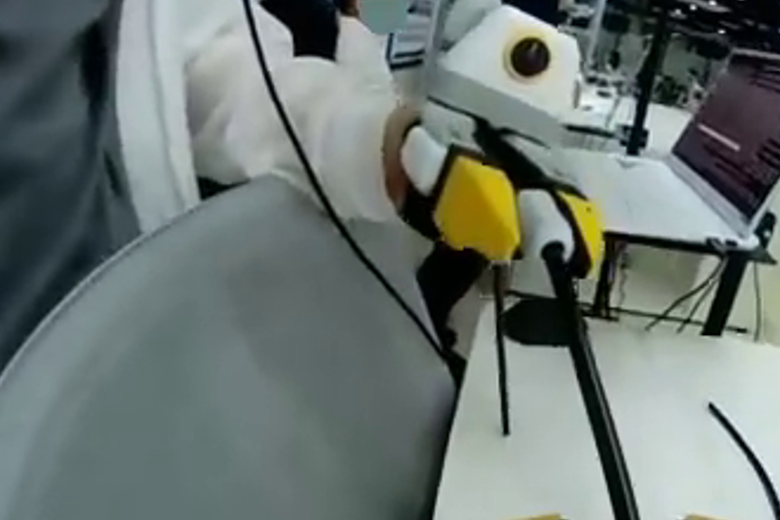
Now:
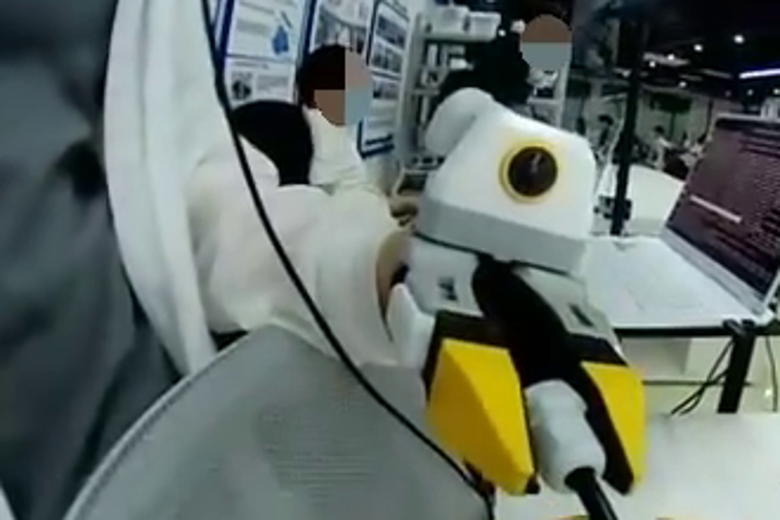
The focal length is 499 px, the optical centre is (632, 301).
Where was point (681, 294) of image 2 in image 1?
[673, 210]
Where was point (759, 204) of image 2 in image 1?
[759, 134]
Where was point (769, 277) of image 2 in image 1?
[757, 203]
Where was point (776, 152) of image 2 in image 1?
out of view
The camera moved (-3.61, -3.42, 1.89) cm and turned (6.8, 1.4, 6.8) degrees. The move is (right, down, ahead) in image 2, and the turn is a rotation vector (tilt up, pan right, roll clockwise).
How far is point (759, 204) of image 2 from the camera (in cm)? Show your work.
In image 1: (759, 134)
Lens distortion: too large to triangulate
Depth ≈ 62.9 cm
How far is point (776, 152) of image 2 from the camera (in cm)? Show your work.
In image 1: out of view, so can't triangulate
Depth ≈ 63.0 cm
